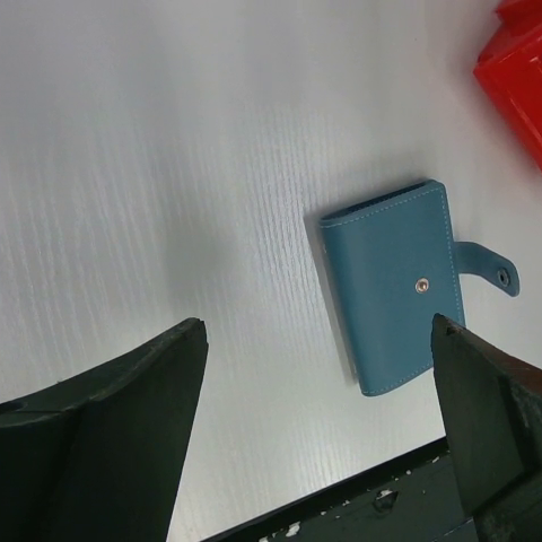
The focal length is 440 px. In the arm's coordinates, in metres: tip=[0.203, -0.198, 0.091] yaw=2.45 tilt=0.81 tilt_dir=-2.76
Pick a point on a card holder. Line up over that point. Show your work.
Card holder: at (396, 260)
Where the gripper would land: (247, 285)
Error right in the picture ≈ 0.077 m
Error up in the picture ≈ 0.009 m
Picture right, in the arm's axes = (cos(yaw), sin(yaw)) = (cos(2.45), sin(2.45)) = (-0.770, 0.638)
Picture up, in the arm's axes = (-sin(yaw), cos(yaw)) = (-0.638, -0.770)
Move = error right * picture right + error up * picture up = 0.077 * (-0.770, 0.638) + 0.009 * (-0.638, -0.770) = (-0.065, 0.042) m
New position = tip + move = (0.203, -0.198) + (-0.065, 0.042) = (0.138, -0.156) m
Length of the move = sqrt((-0.065)^2 + 0.042^2) = 0.077 m
Lined up before the move (within 0.02 m)? 0.077 >= 0.02, so no
